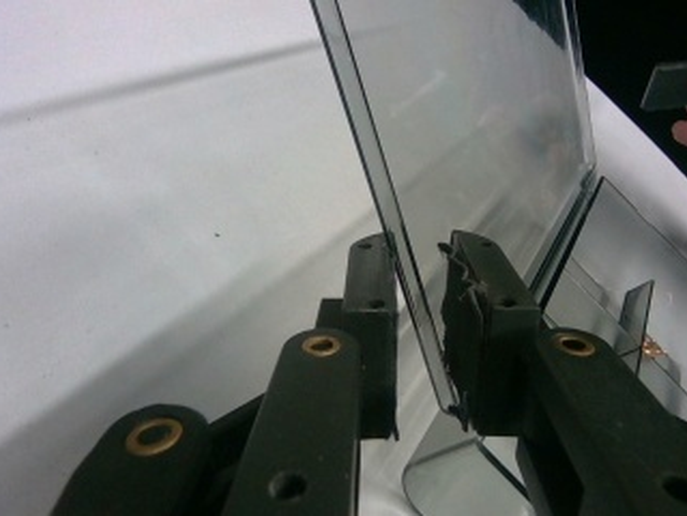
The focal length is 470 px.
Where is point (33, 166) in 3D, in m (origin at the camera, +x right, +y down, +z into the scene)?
(-0.091, -0.027, 0.143)

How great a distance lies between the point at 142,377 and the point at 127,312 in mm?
19

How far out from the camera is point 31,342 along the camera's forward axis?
0.12 m

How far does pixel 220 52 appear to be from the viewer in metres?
0.21

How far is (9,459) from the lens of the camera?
10.6 cm

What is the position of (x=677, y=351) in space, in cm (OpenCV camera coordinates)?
(18.7, 5.2, 24.7)

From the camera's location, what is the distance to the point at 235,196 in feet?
0.56

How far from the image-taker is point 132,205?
0.495ft

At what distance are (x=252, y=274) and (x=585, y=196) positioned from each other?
0.15 m

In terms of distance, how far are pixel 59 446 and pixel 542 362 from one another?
0.11m

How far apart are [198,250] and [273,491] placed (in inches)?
4.53

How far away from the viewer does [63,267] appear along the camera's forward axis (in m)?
0.13

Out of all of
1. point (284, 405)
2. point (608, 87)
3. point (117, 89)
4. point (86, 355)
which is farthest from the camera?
point (608, 87)

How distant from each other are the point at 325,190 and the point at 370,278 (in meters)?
0.11

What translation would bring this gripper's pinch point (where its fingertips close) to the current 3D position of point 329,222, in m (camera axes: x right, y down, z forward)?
(-0.023, -0.022, 0.073)

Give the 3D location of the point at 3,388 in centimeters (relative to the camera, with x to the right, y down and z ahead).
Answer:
(-7.8, 3.0, 11.2)

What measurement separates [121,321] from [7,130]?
0.229 ft

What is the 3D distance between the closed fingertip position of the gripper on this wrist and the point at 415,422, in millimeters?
63

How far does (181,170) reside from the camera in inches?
6.55

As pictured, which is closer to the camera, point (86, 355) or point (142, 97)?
point (86, 355)

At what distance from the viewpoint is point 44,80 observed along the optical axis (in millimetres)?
160

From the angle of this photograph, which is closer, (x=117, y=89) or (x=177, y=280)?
(x=177, y=280)

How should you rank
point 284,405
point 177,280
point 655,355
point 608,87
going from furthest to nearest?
point 608,87, point 655,355, point 177,280, point 284,405

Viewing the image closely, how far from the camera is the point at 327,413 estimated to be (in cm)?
5.8

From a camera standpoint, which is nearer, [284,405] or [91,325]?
[284,405]

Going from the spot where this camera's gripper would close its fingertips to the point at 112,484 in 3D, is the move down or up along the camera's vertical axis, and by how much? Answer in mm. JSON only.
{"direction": "down", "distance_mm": 17}

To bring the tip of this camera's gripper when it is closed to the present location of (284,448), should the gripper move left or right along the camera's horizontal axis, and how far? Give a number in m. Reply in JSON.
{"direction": "left", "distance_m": 0.024}
